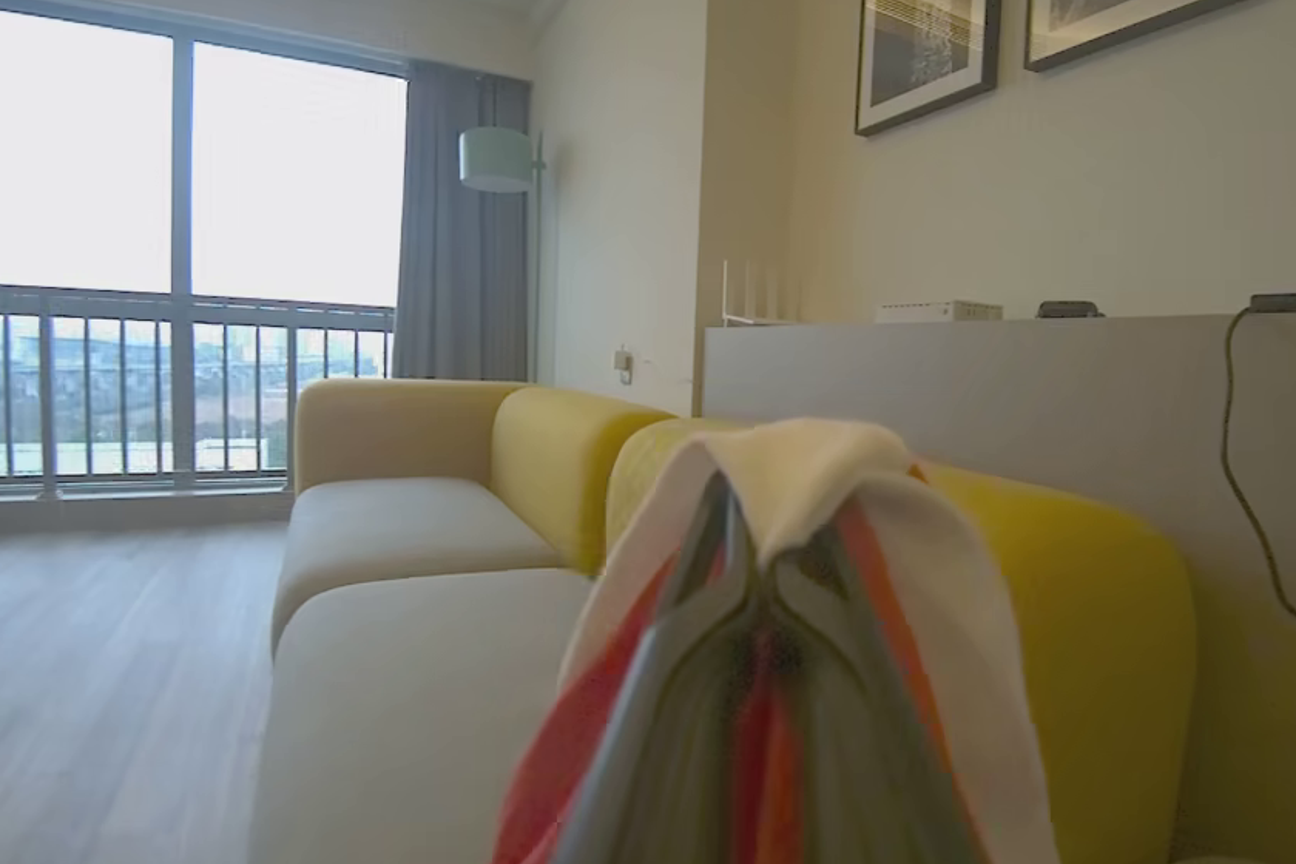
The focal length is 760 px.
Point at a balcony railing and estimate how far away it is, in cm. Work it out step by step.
Location: (45, 388)
Edge pixels: (107, 483), (117, 292)
Size in pixels = sqrt((117 - 107)^2 + (483 - 292)^2) = 191 px
True size ≈ 72.3 cm
Depth = focal length * true size / size in pixels = 760 * 72.3 / 191 = 287.7 cm
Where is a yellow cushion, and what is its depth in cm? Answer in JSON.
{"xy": [565, 431], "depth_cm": 184.5}
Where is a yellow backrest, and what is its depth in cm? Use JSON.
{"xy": [1094, 570], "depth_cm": 73.0}
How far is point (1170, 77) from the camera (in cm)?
116.2
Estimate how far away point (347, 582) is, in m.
1.51
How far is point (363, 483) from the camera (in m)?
2.27
